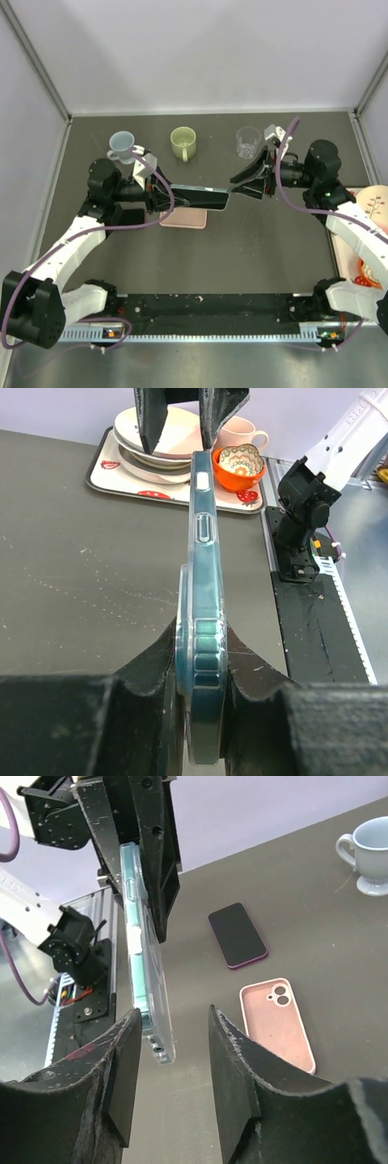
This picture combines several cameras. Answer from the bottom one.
- if the hand moves 8 centimeters straight ahead, does it still fall short of the empty pink case at column 276, row 1022
- yes
- Whether the purple case at column 238, row 934 is to the gripper's right.
- yes
- Given the gripper's current pointing direction, how far ahead of the fingertips is the purple case at column 238, row 934?
- about 33.2 centimeters
- Measure the sideways offset of the empty pink case at column 276, row 1022 from the jaws.
- right: 13.4 centimeters
